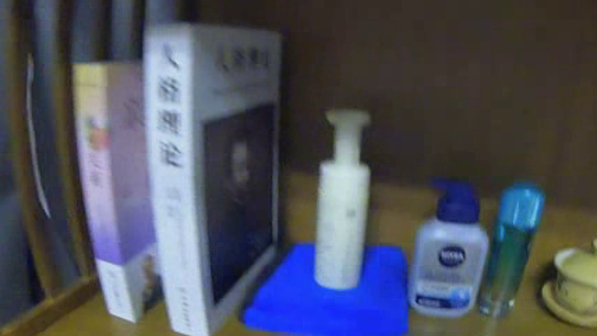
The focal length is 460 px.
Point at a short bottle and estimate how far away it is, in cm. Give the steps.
Location: (451, 248)
Endpoints: (415, 244), (486, 258)
Size in the image = sqrt((486 - 415)^2 + (258 - 244)^2) = 72 px
Real size ≈ 6.0 cm
Distance from the camera = focal length * real size / size in the image = 460 * 6.0 / 72 = 38.3 cm
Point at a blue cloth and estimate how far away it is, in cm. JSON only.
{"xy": [327, 310], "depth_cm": 36.0}
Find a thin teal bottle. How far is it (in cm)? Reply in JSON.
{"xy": [512, 247], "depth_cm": 35.8}
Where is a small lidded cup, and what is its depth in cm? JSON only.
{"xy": [593, 275], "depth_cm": 35.5}
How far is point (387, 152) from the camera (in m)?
0.465
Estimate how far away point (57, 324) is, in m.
0.337
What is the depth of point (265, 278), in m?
0.441
